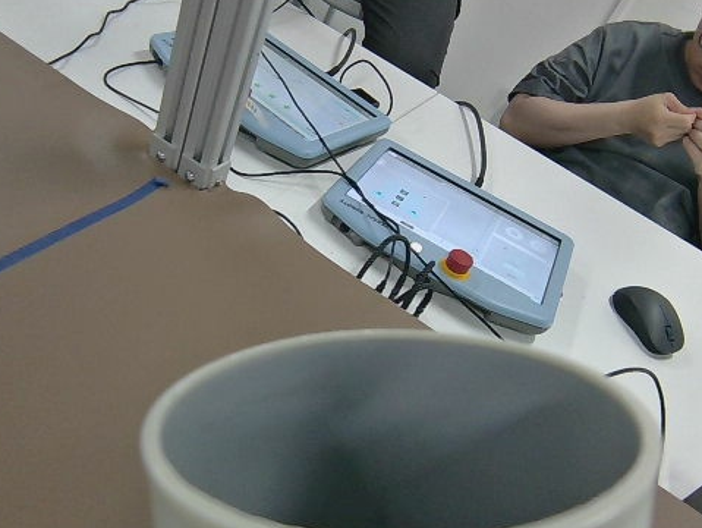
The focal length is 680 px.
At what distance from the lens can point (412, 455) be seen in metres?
0.151

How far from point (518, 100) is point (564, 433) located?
134.2cm

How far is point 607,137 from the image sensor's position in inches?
49.05

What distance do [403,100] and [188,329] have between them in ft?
2.476

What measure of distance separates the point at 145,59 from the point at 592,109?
0.788 m

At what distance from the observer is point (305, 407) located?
0.145 metres

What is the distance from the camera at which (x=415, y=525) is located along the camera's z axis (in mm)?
152

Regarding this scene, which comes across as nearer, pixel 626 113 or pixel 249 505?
pixel 249 505

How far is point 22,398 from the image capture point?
39.0cm

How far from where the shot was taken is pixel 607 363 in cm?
80.2

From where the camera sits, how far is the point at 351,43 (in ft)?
3.924

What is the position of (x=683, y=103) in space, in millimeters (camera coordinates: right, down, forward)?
(630, -304, 1310)

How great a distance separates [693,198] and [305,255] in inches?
38.50

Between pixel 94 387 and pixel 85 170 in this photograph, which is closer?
pixel 94 387

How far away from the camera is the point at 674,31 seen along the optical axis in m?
1.362

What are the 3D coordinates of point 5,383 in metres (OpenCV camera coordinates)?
(-0.204, 0.070, 0.392)

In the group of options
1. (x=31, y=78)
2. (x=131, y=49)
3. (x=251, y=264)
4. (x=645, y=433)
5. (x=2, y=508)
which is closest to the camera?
(x=645, y=433)

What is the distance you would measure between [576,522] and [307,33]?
46.63 inches

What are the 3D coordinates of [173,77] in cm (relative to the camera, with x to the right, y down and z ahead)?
(-14.3, -15.0, 54.5)

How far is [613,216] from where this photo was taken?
1.094m

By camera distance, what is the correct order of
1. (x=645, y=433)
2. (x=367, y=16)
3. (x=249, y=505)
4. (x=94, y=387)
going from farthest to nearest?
(x=367, y=16), (x=94, y=387), (x=249, y=505), (x=645, y=433)

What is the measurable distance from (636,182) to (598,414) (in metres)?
1.269

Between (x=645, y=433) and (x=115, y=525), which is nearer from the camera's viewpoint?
(x=645, y=433)
